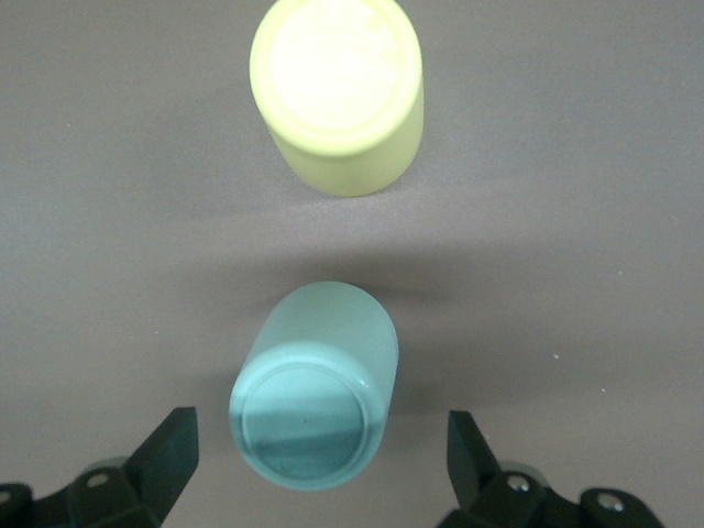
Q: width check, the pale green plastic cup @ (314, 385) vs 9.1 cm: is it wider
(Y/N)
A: N
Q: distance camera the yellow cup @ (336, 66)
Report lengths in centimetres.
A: Approximately 13.5 cm
